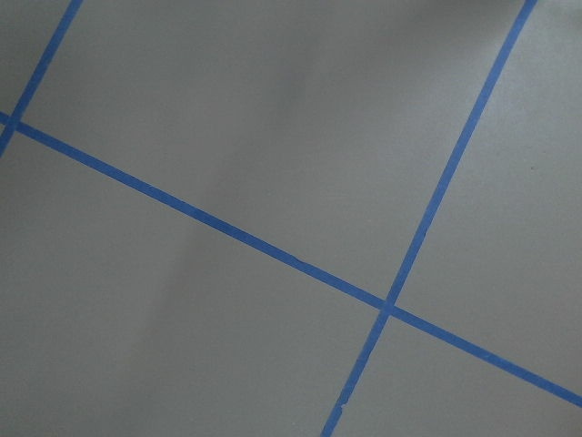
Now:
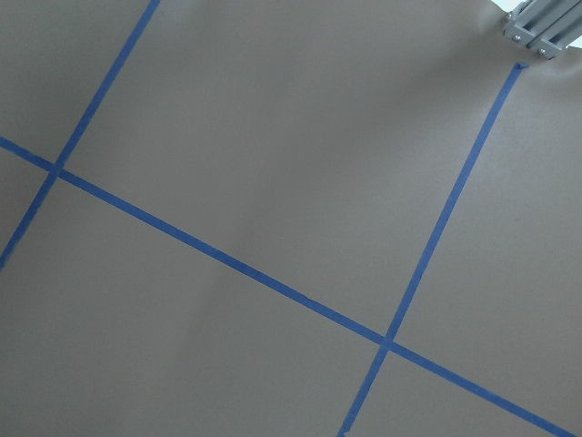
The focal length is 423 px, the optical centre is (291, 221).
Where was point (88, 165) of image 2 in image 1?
[48, 116]
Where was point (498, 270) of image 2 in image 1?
[512, 225]
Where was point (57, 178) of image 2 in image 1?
[15, 133]
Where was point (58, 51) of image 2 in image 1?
out of view
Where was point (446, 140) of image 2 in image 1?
[453, 79]
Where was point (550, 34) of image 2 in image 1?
out of view
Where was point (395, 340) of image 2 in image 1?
[396, 304]
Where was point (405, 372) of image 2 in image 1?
[407, 339]
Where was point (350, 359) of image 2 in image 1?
[347, 325]
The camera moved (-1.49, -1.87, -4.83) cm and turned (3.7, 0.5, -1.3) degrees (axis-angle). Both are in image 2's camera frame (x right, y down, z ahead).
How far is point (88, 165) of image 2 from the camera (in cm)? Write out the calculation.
In image 1: (48, 116)
Lens distortion: small
Corrected for the turn = (48, 116) rotated by (-3.7, -0.5, 1.3) degrees = (49, 139)
Disparity in x = 49 - 88 = -39 px
Pixels from centre = 49 - 291 = -242 px
Depth = (focal length * move right - pixels from centre * move ahead) / disparity = (423 * (-1.49) - (-242) * (-4.83)) / (-39) = (-630.27 - 1168.86) / (-39) = -1799.13 / (-39) = 46.1 cm
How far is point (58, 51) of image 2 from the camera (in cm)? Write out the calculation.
In image 1: out of view, so can't triangulate
Depth by eye ~ 46.3 cm
